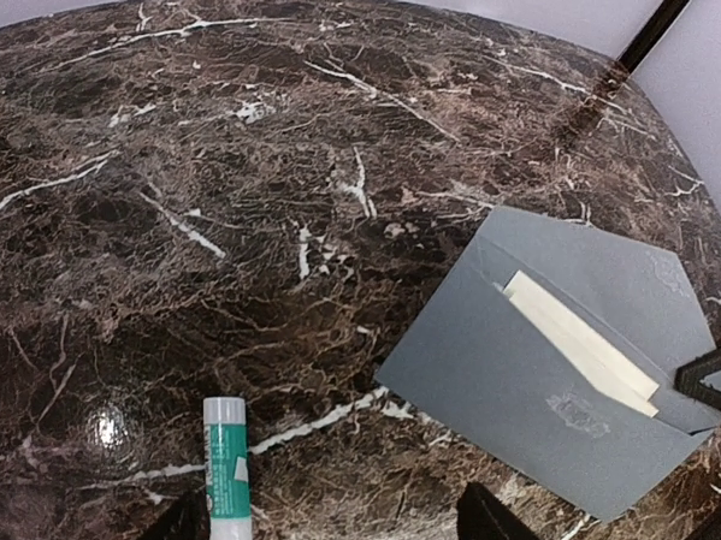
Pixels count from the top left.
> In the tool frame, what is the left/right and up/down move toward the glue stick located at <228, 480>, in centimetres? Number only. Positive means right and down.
(-5.3, 8.1)
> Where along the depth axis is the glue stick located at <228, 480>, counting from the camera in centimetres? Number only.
19.3
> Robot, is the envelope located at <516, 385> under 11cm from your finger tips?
Nope.
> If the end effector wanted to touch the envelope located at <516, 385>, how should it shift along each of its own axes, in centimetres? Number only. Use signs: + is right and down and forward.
(11.5, 6.1, 12.7)
